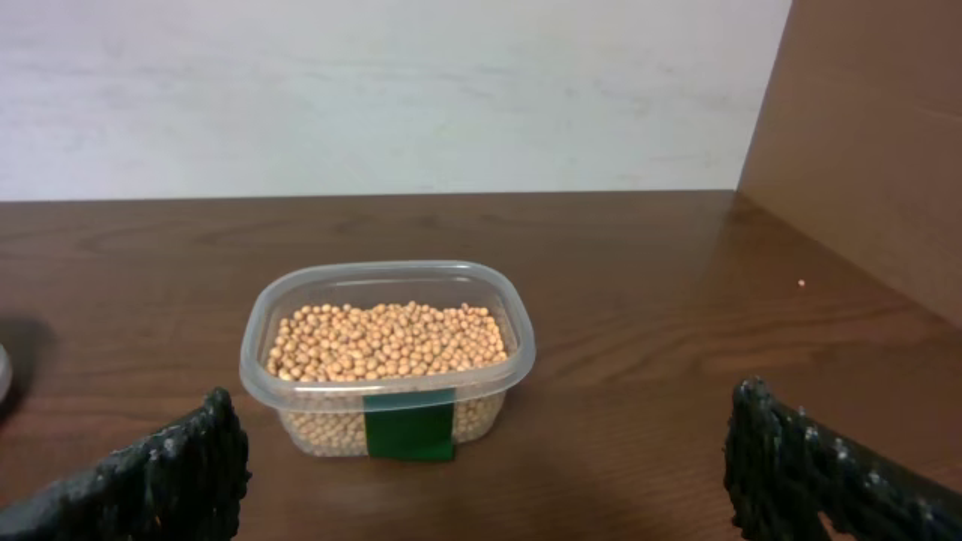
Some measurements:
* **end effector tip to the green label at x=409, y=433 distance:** 18 cm
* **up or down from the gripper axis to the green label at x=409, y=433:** down
